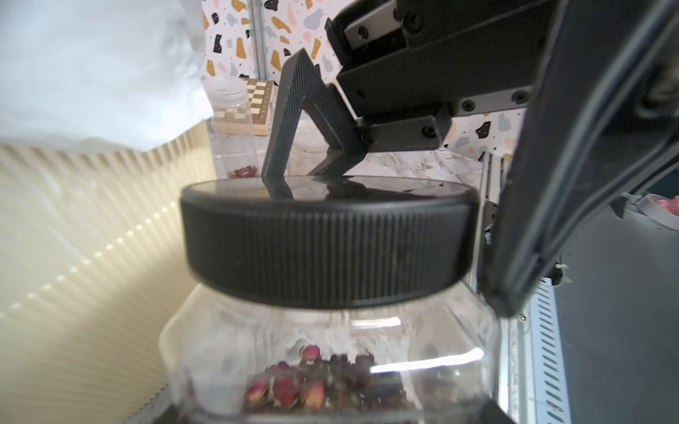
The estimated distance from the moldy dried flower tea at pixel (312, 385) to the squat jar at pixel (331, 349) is 0.9 cm.
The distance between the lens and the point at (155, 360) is 18.1 cm.
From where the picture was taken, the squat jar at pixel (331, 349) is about 6.0 cm away.
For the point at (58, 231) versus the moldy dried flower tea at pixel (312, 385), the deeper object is the point at (58, 231).
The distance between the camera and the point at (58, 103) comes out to 7.5 cm.
